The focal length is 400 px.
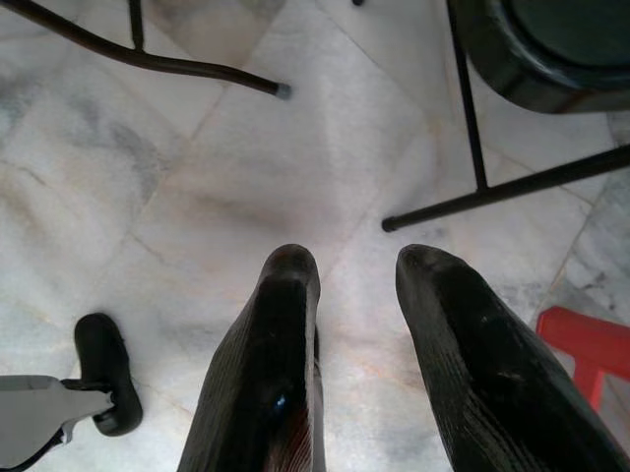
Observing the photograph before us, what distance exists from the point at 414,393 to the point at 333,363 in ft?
0.463

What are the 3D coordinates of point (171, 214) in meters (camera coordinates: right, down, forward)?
(-0.246, -0.030, 0.680)

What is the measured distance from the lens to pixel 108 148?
0.696 meters

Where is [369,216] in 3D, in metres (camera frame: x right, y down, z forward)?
(0.091, -0.026, 0.678)

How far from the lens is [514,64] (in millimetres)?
265

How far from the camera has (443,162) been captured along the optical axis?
688 millimetres

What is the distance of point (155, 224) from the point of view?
2.225ft

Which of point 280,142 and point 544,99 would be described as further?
point 280,142

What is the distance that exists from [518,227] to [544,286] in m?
0.109

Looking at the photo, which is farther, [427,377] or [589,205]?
[589,205]

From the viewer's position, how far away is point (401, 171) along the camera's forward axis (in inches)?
27.03

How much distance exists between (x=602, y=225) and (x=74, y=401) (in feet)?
2.796

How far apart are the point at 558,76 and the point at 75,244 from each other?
0.717 meters

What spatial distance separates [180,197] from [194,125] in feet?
0.426

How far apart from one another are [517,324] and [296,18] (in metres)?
0.775

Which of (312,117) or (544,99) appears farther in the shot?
(312,117)

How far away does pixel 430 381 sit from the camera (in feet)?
0.272

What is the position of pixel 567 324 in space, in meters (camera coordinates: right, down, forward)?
(0.384, 0.140, 0.607)

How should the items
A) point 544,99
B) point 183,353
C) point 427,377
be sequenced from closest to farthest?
point 427,377
point 544,99
point 183,353

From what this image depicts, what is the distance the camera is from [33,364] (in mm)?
656

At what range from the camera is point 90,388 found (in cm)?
55.8

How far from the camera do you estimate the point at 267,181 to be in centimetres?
68.5

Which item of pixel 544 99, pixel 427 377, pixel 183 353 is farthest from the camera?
pixel 183 353
